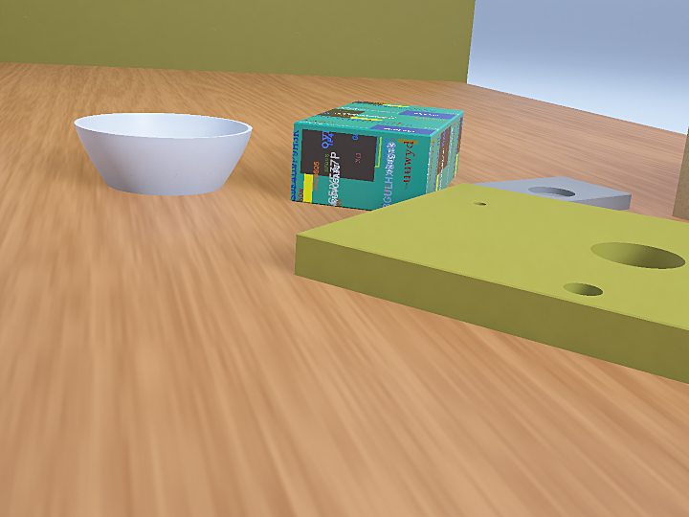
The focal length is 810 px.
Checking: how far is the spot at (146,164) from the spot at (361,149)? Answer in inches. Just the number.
3.9
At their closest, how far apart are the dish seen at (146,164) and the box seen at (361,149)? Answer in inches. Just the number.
1.0
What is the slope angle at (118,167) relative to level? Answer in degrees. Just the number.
62
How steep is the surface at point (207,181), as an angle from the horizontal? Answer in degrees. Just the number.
59
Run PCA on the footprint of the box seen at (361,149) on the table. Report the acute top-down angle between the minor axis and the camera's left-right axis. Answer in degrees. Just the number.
14
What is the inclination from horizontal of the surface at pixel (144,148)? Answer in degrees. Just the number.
71
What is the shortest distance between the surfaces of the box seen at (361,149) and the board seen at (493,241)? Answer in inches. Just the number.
0.3
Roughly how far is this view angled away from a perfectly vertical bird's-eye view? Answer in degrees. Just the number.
73
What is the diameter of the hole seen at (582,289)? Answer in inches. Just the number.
0.5
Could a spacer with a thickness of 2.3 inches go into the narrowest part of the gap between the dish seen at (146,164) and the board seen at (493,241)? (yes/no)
yes
